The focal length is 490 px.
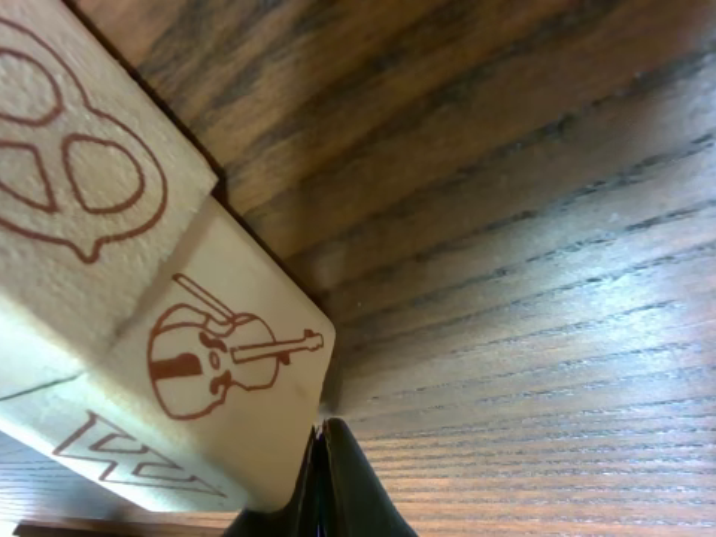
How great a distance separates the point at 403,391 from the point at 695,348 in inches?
1.75

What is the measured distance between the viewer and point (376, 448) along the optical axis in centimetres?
10.9

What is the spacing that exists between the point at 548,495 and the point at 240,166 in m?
0.097

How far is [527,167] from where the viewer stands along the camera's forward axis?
54mm

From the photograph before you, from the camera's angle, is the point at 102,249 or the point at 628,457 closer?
the point at 102,249

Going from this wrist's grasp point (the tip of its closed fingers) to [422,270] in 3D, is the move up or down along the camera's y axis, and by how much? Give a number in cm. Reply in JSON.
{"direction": "up", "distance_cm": 3.4}

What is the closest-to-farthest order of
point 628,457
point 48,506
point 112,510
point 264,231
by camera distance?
point 264,231 → point 628,457 → point 112,510 → point 48,506

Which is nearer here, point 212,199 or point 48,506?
point 212,199

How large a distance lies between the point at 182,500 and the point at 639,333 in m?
0.065

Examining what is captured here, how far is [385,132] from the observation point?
5.4 cm

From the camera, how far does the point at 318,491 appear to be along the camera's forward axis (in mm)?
73

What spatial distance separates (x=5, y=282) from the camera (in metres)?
0.038

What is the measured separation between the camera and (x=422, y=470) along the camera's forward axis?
0.370 feet

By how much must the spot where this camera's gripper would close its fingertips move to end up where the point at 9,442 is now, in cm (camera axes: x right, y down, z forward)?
(-12.1, 3.0, 7.3)

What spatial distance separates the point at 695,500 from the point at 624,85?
89mm

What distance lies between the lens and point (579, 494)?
4.15 inches

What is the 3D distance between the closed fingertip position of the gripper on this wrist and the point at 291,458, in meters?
0.035

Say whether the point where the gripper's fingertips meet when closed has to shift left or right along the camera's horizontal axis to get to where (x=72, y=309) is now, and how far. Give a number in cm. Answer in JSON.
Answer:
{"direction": "left", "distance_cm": 1.8}

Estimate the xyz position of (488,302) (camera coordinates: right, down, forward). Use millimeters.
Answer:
(18, 5, 70)

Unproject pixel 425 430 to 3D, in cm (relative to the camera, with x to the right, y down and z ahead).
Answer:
(1.3, 3.3, 9.9)

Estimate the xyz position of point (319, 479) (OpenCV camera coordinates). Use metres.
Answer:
(-0.006, 0.033, 0.075)

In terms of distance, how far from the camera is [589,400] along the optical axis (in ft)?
0.269

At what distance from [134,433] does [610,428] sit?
3.02 inches

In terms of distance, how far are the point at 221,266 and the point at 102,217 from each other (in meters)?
0.017

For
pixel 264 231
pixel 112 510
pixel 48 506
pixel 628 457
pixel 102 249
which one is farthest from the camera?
pixel 48 506

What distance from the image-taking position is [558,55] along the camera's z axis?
4.5 cm

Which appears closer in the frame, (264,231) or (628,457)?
(264,231)
